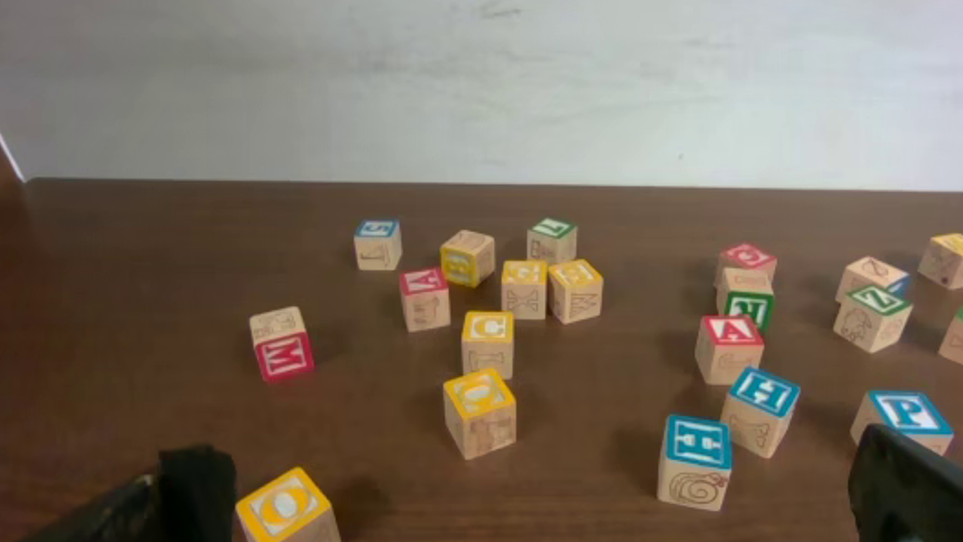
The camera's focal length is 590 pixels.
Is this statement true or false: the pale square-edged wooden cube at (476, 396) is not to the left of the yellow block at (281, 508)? true
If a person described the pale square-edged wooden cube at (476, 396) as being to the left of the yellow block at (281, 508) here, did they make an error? yes
